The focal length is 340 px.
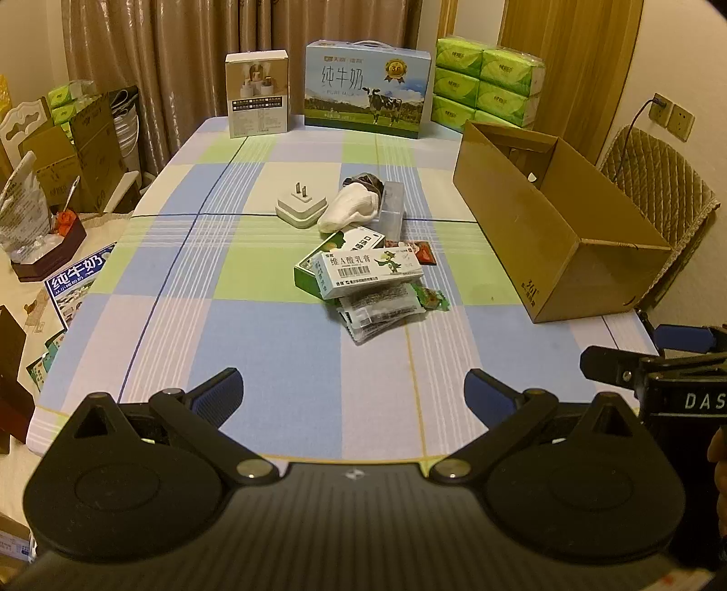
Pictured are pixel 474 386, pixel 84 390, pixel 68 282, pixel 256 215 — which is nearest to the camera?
pixel 474 386

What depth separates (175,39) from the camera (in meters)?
1.087

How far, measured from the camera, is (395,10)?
113.9cm

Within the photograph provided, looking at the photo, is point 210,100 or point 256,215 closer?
point 256,215

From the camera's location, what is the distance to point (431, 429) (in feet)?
0.914

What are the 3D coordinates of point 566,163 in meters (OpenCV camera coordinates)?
(0.401, -0.236, 0.518)

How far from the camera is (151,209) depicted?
0.479 metres

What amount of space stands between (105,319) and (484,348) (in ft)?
1.444

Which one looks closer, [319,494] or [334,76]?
[319,494]

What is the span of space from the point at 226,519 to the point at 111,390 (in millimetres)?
322

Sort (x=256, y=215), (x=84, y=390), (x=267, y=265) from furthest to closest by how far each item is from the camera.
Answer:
(x=256, y=215) → (x=267, y=265) → (x=84, y=390)

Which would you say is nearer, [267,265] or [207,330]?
[207,330]

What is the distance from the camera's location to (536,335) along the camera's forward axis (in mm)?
360

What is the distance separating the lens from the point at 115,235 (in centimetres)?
82.5

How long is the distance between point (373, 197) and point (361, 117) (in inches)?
14.49

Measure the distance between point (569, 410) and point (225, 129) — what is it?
32.97 inches

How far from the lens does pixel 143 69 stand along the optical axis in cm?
112.1

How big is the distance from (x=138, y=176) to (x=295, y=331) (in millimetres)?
1410

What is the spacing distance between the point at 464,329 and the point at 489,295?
0.238 feet

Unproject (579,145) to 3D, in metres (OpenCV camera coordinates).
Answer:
(0.742, -0.474, 0.864)

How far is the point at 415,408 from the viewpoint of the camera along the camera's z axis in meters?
0.293

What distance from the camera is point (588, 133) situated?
2.721 ft

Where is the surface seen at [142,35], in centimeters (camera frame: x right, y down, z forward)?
(-97.2, -116.8, 99.2)
